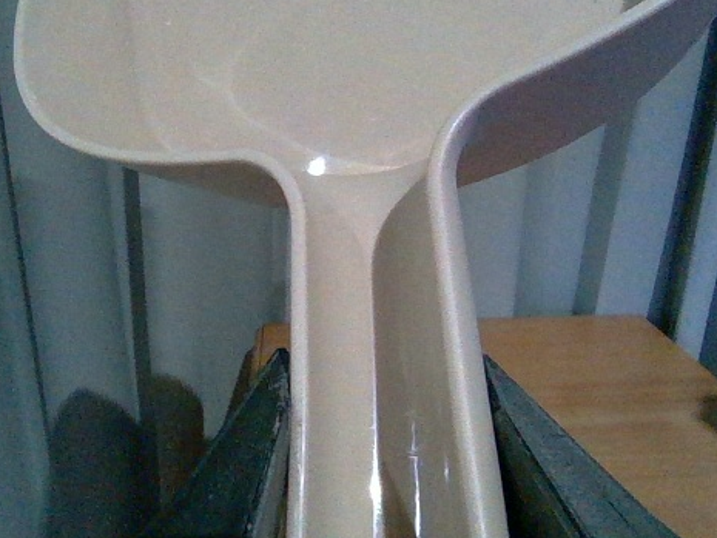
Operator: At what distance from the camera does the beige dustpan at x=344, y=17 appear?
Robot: 19.8 cm
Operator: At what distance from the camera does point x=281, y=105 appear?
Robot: 19.4 cm
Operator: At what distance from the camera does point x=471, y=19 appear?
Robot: 18.1 cm
